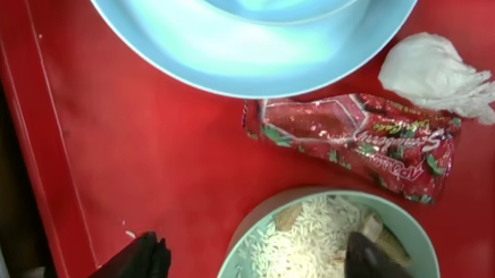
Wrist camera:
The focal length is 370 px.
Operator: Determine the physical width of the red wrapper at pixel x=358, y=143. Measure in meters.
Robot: 0.043 m
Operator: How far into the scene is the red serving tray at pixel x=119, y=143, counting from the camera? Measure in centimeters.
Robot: 20.2 cm
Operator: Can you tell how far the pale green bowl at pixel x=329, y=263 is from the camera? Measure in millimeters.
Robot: 219 mm
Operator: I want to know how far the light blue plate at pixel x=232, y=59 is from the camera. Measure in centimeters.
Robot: 19.6 cm
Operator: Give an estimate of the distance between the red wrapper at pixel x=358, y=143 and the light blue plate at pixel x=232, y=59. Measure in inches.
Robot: 3.5 in
